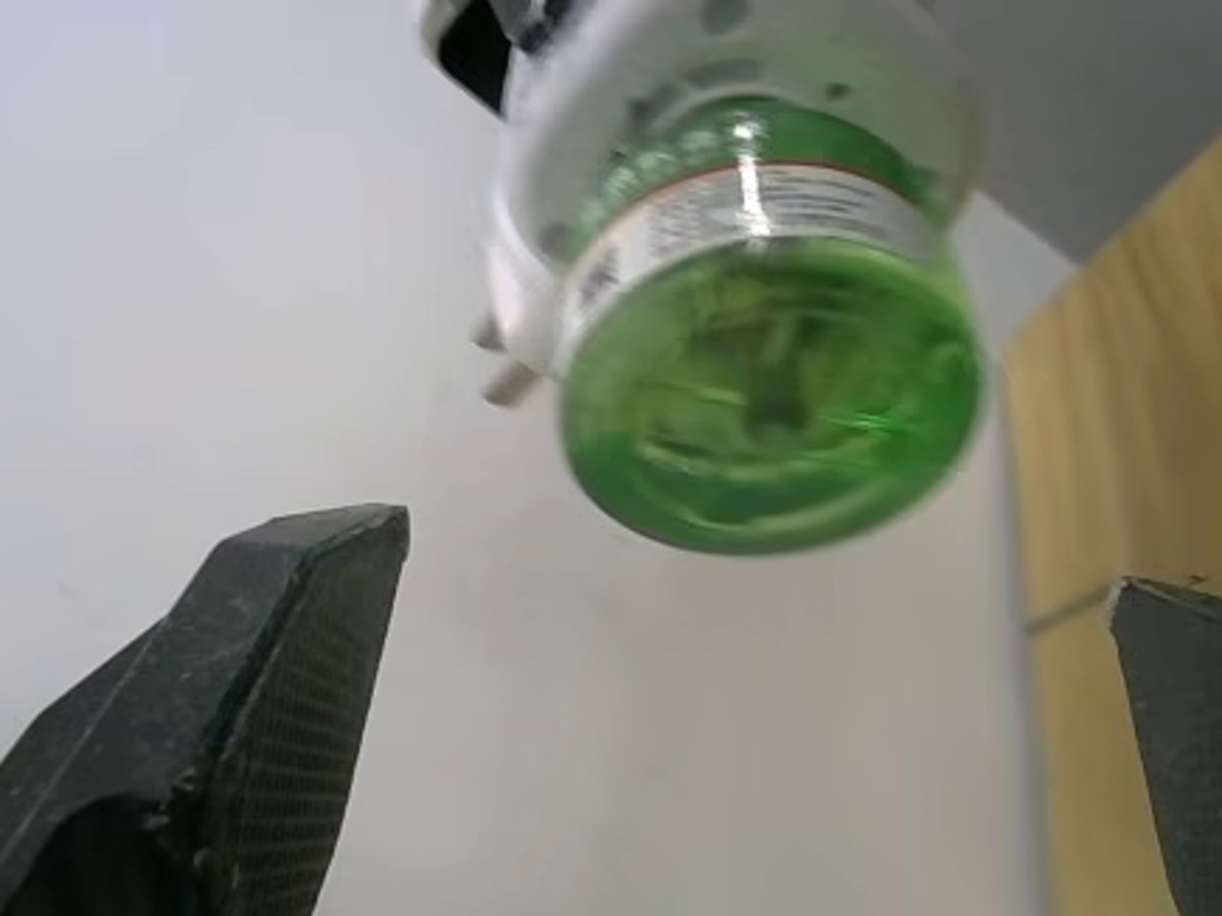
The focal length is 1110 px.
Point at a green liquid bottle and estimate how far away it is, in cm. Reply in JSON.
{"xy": [723, 251], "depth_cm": 10.5}
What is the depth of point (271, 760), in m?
0.068
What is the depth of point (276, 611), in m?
0.071
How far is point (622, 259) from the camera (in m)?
0.111
